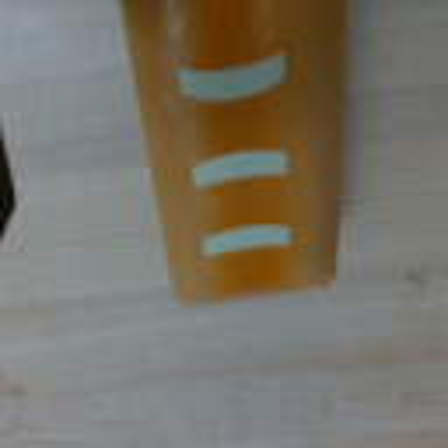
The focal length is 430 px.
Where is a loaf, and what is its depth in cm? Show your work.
Location: (236, 148)
Endpoints: (148, 152), (341, 152)
Apparent size = 341 - 148 = 193 px
True size ~ 4.4 cm
Distance from the camera = focal length * true size / apparent size = 430 * 4.4 / 193 = 9.8 cm
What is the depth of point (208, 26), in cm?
8.2
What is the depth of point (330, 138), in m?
0.097
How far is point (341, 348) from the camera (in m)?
0.159
